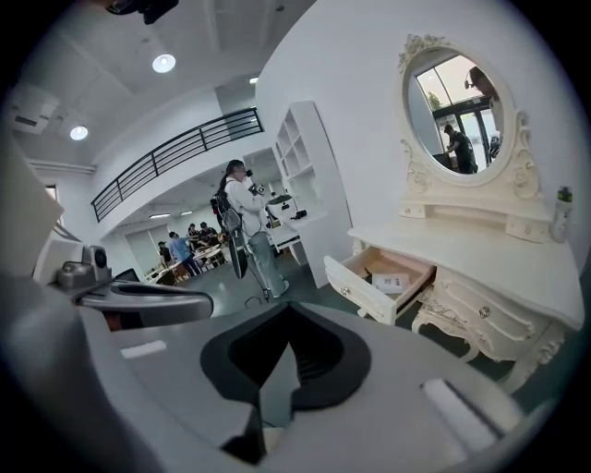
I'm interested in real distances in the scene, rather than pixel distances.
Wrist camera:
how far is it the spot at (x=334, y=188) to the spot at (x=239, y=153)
Straight line: 2.81 m.
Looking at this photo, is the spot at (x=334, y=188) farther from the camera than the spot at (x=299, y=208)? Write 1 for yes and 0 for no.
0
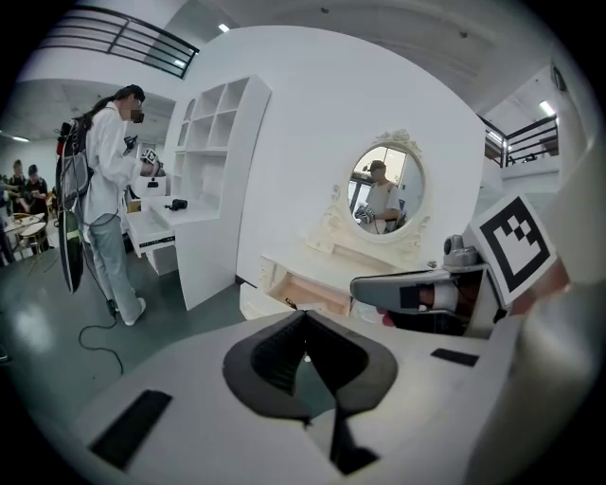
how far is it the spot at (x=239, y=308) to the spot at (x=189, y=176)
Straight line: 1.39 m.
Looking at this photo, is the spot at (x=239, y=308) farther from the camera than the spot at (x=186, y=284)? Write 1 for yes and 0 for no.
1
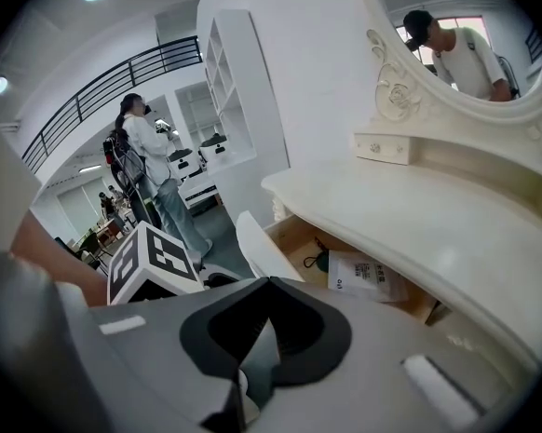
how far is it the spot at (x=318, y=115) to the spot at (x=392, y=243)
Straight line: 0.69 m.
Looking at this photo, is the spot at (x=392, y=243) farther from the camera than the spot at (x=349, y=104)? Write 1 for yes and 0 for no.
0
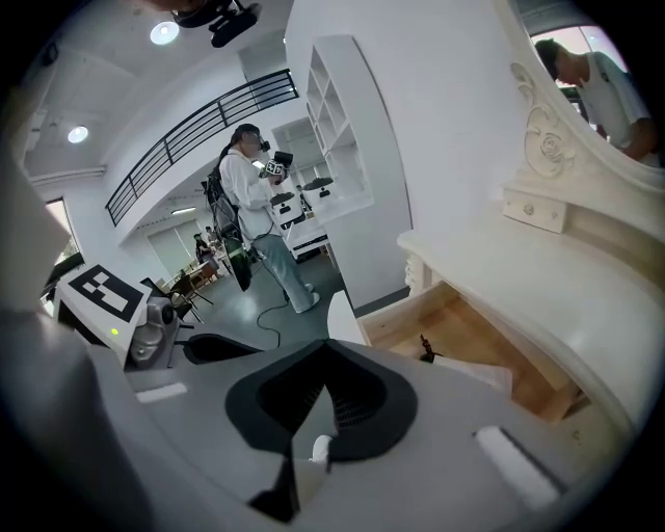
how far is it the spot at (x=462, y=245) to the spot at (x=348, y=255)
Straight line: 0.77 m.
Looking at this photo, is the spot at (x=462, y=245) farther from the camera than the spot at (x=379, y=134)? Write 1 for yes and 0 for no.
0
